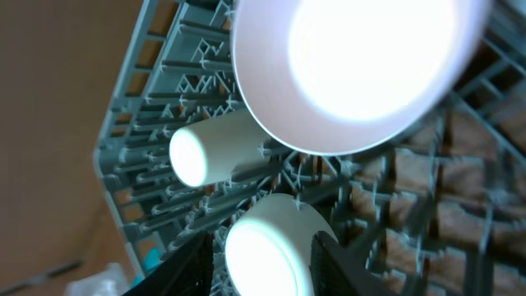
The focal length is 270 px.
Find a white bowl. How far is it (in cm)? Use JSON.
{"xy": [267, 252], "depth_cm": 22.6}
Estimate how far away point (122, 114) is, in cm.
40.9
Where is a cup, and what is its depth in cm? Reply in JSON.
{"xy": [213, 156], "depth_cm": 23.8}
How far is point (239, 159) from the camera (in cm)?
25.4
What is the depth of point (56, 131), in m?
0.46
